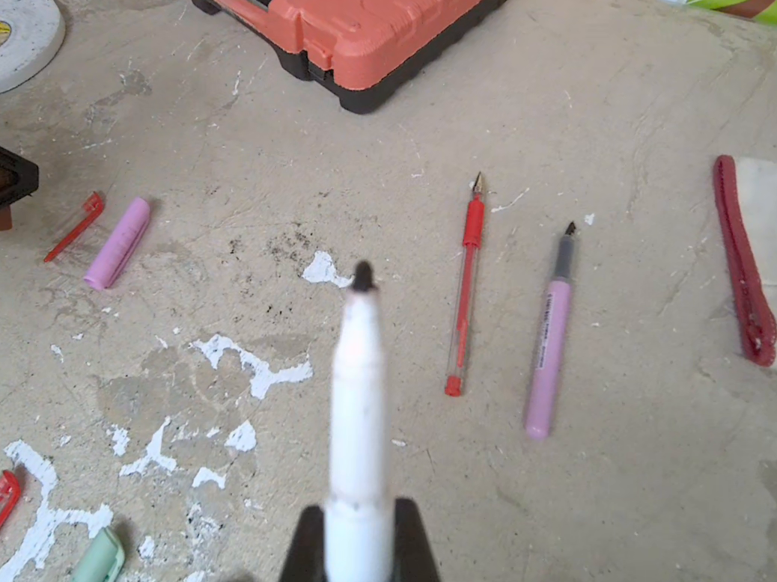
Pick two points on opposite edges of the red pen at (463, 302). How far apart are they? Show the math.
True size ~ 13.4 cm
Edge pixels: (452, 396), (480, 173)
Size in pixels = sqrt((480 - 452)**2 + (396 - 173)**2) = 225 px
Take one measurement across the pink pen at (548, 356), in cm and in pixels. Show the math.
True size ~ 11.9 cm
Edge pixels: (535, 438), (571, 223)
Size in pixels = sqrt((571 - 535)**2 + (438 - 223)**2) = 218 px
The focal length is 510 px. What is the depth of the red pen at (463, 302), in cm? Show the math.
Distance = focal length * true size / size in pixels = 510 * 13.4 / 225 = 30.4 cm
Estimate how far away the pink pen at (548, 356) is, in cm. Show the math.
Distance = focal length * true size / size in pixels = 510 * 11.9 / 218 = 27.8 cm
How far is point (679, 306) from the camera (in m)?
0.28
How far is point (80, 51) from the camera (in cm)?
42.1
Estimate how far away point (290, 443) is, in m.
0.25
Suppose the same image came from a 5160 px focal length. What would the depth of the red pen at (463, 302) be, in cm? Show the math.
Distance = focal length * true size / size in pixels = 5160 * 13.4 / 225 = 307.3 cm
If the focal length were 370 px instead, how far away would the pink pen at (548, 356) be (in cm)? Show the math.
Distance = focal length * true size / size in pixels = 370 * 11.9 / 218 = 20.2 cm
